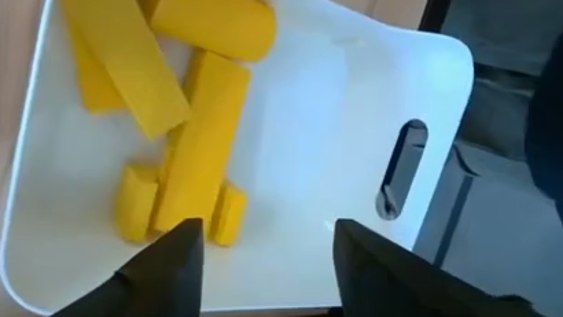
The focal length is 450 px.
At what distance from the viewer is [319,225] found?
0.882ft

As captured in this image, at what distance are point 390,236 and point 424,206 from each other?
0.083 ft

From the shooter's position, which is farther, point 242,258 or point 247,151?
point 247,151

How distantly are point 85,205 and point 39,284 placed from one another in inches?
3.16

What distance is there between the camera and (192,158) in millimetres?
215

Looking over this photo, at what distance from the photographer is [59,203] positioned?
8.29 inches

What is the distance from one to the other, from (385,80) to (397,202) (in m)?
0.069

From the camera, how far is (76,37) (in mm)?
175

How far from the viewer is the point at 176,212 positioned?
0.702 ft

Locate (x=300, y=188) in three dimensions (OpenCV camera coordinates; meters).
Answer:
(0.011, 0.019, 0.281)

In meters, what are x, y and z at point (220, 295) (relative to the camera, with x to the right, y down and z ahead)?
(-0.027, 0.060, 0.191)

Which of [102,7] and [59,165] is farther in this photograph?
[59,165]

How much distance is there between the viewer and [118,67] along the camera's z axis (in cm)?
18.0

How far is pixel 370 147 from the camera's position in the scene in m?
0.269

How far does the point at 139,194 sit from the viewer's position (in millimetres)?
206

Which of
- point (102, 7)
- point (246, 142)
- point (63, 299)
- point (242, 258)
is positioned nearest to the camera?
point (63, 299)

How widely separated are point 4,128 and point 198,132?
89 millimetres

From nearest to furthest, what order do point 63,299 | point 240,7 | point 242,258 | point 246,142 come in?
point 63,299 → point 240,7 → point 242,258 → point 246,142

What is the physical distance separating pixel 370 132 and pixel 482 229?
1.703m

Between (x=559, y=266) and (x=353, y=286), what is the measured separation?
243.6 centimetres

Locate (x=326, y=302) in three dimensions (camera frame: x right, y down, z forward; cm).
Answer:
(2.2, 7.1, 22.2)

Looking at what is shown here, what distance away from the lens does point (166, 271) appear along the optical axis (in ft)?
0.243

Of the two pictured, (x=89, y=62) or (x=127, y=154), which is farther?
(x=127, y=154)
